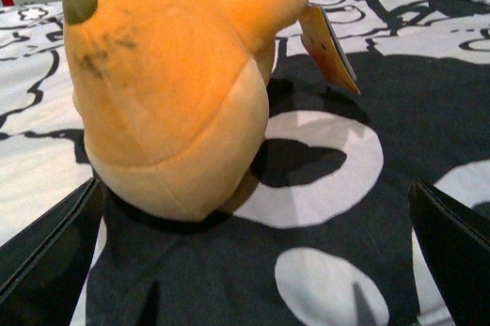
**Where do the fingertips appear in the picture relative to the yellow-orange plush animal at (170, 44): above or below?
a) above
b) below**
b) below

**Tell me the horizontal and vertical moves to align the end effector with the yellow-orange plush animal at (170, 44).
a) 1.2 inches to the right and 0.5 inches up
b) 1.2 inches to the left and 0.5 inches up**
b) 1.2 inches to the left and 0.5 inches up

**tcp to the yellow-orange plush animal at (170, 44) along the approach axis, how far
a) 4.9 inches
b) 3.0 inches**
b) 3.0 inches

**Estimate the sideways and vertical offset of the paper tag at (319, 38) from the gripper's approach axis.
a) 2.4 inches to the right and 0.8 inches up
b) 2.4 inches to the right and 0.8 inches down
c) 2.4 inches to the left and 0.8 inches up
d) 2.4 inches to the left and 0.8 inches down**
b) 2.4 inches to the right and 0.8 inches down

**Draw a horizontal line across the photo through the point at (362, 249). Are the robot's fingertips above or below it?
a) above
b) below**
a) above

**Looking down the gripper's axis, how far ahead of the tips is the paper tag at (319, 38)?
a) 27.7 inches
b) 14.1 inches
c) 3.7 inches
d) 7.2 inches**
d) 7.2 inches

